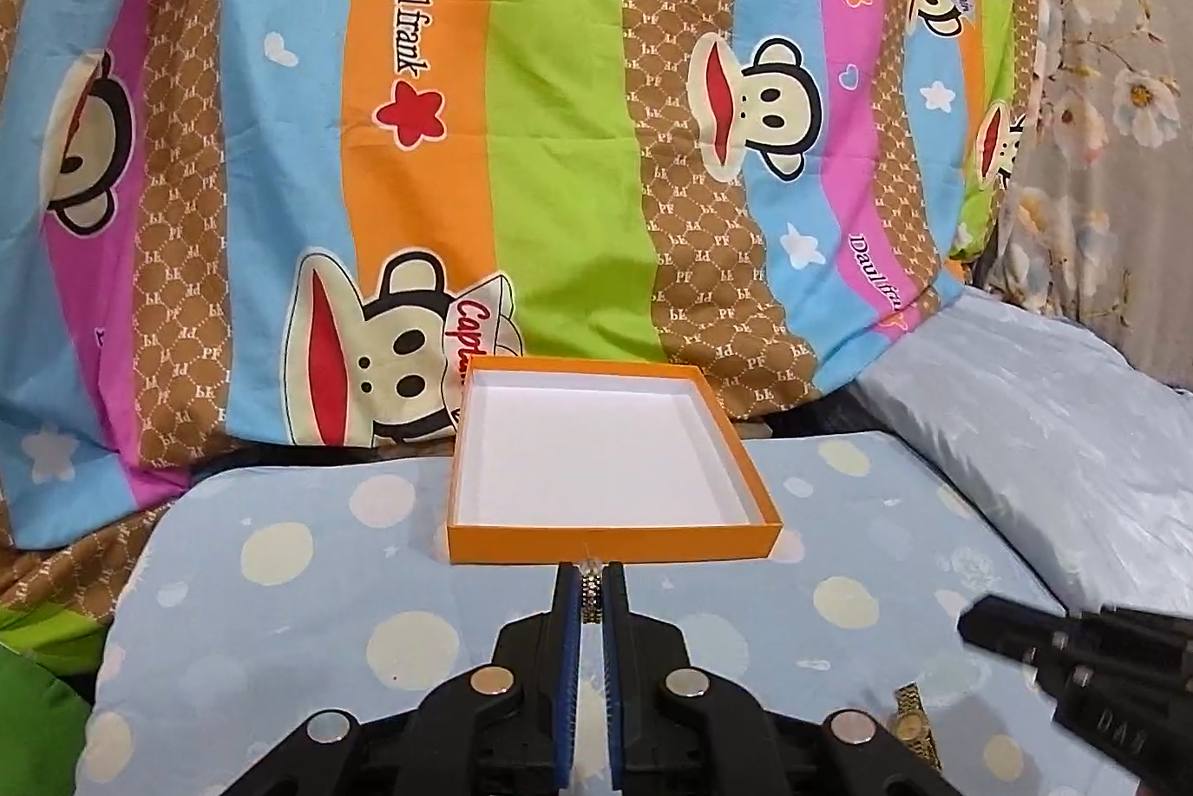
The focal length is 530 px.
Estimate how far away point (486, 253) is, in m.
0.429
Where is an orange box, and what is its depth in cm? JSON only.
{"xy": [578, 459], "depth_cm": 39.6}
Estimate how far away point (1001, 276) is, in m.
0.898
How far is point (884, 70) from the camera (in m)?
0.565
